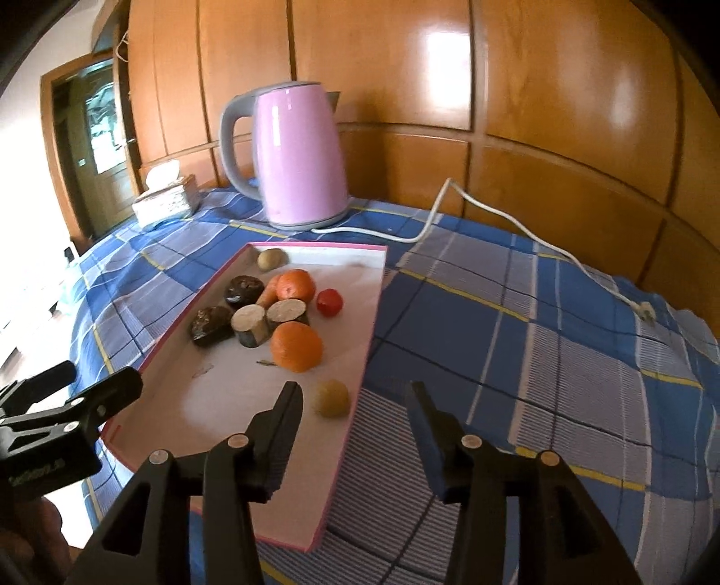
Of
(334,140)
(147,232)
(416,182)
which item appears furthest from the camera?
(147,232)

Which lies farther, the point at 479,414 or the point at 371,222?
the point at 371,222

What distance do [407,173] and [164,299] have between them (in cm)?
46.0

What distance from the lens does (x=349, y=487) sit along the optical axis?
0.492ft

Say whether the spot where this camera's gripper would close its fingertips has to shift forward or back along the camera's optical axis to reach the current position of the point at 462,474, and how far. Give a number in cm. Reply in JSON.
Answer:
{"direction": "back", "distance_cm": 6.4}

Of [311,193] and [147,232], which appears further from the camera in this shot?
[147,232]

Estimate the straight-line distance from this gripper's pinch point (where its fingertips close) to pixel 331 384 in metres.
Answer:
0.054

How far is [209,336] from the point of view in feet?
0.751

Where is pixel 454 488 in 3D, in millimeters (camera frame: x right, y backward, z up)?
(28, -62, -48)

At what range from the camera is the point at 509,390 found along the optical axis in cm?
20.1

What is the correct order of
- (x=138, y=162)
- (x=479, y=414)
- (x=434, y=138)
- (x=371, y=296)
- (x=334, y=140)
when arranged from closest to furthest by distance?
(x=479, y=414) → (x=371, y=296) → (x=334, y=140) → (x=434, y=138) → (x=138, y=162)

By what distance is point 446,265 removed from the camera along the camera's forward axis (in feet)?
1.094

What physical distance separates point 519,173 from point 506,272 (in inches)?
7.54

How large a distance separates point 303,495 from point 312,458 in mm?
26

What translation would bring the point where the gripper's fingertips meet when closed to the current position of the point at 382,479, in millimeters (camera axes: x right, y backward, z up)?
(17, -24, -69)

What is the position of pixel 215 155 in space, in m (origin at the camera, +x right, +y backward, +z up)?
(-0.437, -0.687, 0.499)

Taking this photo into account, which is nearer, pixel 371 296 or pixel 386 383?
pixel 386 383

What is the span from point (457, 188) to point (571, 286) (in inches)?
8.81

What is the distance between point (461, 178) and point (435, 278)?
23.9 centimetres

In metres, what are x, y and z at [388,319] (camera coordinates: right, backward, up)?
(0.033, -0.266, -0.005)

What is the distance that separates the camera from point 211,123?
606mm

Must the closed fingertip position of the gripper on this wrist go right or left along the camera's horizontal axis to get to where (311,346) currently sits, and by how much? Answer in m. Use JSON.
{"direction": "left", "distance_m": 0.032}

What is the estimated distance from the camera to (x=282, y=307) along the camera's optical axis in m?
0.238

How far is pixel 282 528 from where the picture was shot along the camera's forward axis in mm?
125

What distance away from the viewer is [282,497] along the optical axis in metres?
0.141

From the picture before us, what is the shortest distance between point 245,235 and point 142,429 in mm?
347

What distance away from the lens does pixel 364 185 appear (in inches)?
20.59
